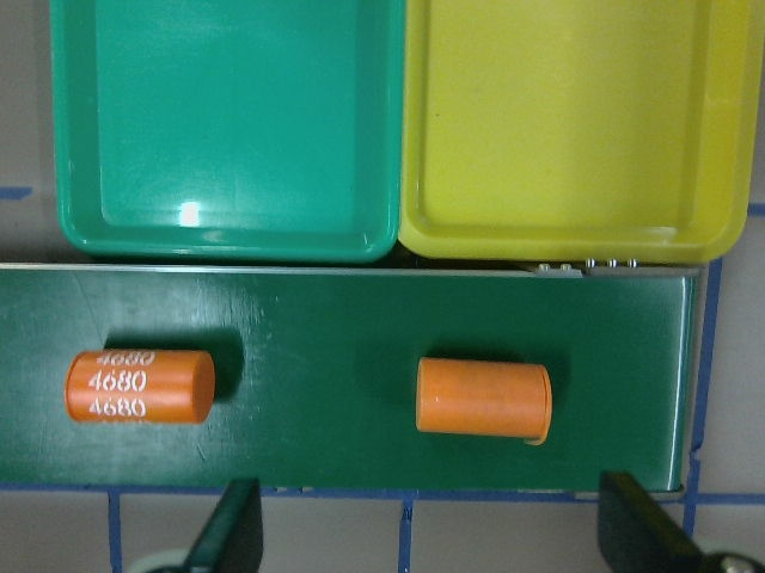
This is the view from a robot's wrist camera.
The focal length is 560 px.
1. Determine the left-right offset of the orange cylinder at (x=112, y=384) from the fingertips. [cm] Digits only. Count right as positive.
-18.7
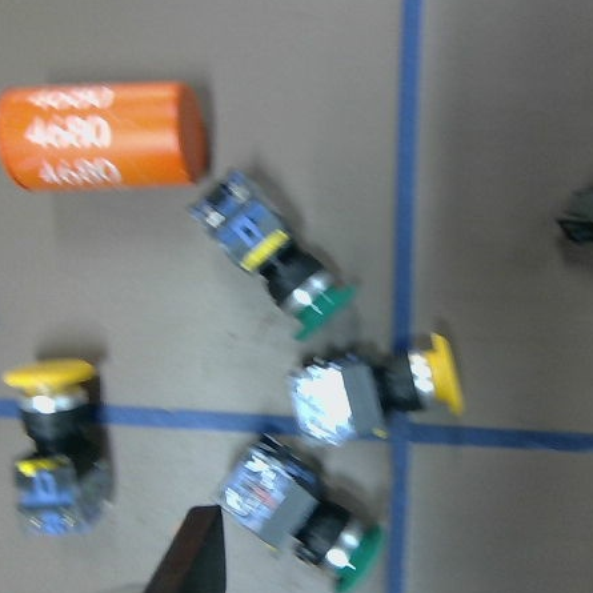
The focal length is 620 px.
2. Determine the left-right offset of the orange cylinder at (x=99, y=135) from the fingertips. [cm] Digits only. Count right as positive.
-12.6
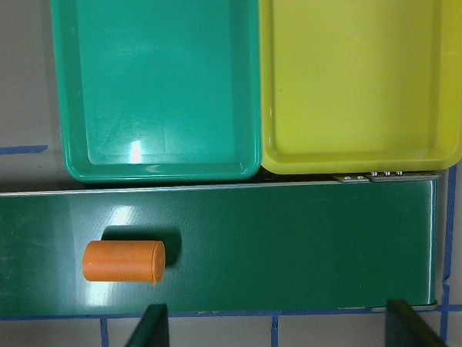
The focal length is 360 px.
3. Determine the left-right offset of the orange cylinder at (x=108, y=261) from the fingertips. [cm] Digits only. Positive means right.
-16.9
